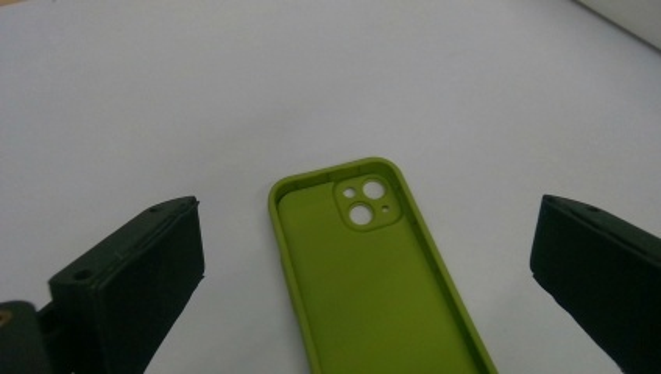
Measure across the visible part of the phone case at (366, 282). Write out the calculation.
Actual span ~ 7.8 cm
Endpoints: (292, 303), (442, 261)
Span in pixels = sqrt((442 - 292)**2 + (303 - 261)**2) = 156 px
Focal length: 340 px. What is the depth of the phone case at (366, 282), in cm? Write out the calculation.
Depth = focal length * actual span / span in pixels = 340 * 7.8 / 156 = 17.0 cm
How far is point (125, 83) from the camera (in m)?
0.23
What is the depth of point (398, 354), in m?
0.15
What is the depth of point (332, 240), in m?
0.18
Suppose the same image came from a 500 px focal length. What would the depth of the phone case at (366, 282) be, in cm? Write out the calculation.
Depth = focal length * actual span / span in pixels = 500 * 7.8 / 156 = 25.0 cm
